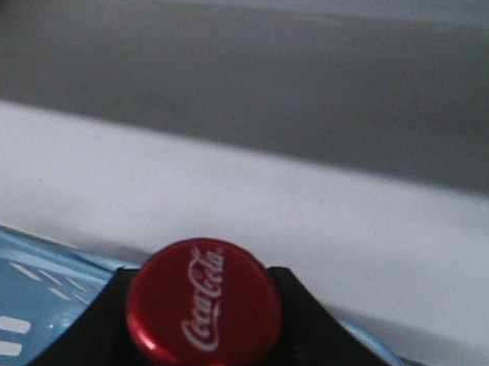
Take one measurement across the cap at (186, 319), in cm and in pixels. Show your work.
Actual size ≈ 2.6 cm
Edges: (135, 345), (270, 277)
Apparent size = √((270 − 135)² + (345 − 277)²) = 151 px
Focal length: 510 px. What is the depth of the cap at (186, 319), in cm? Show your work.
Distance from the camera = focal length × actual size / apparent size = 510 × 2.6 / 151 = 8.8 cm
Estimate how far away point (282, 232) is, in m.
0.39
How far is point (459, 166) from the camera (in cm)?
39.2
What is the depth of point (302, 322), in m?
0.09
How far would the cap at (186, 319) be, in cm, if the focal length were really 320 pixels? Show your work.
Distance from the camera = focal length × actual size / apparent size = 320 × 2.6 / 151 = 5.5 cm
